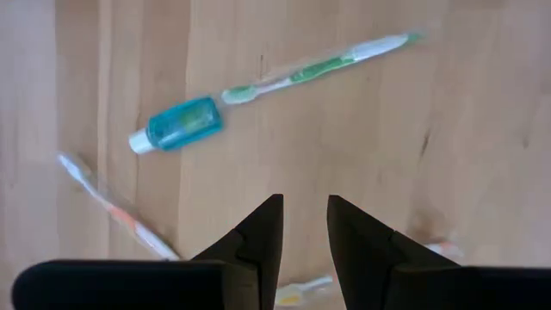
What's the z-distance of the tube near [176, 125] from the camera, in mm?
The depth is 263 millimetres.
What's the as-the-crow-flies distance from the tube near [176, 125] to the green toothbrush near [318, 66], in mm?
About 144 millimetres apart.
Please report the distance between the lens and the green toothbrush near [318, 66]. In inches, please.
The green toothbrush near [318, 66] sits about 10.1 inches away.
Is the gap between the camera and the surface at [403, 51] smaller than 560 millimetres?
Yes
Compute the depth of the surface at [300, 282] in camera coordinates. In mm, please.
About 294 millimetres.
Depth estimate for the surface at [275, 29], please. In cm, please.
The camera is 26.1 centimetres from the surface at [275, 29].
